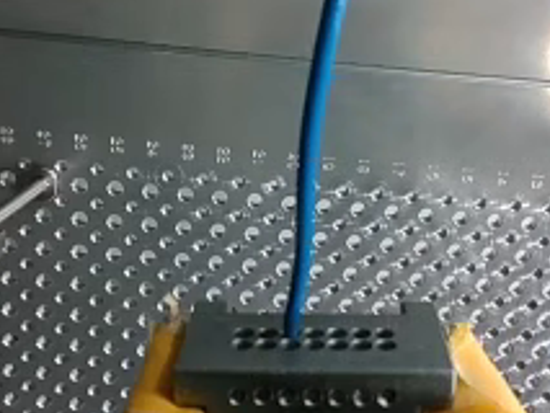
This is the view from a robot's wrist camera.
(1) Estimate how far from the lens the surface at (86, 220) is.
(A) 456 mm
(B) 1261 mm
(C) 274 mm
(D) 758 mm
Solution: (A)
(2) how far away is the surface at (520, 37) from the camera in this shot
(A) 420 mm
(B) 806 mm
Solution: (A)
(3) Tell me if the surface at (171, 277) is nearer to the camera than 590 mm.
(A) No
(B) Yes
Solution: (B)
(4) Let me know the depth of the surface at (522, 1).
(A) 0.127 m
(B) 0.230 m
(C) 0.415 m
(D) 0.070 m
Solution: (C)
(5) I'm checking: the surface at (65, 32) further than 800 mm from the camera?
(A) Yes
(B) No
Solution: (B)
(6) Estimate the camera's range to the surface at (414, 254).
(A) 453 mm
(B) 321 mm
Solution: (A)
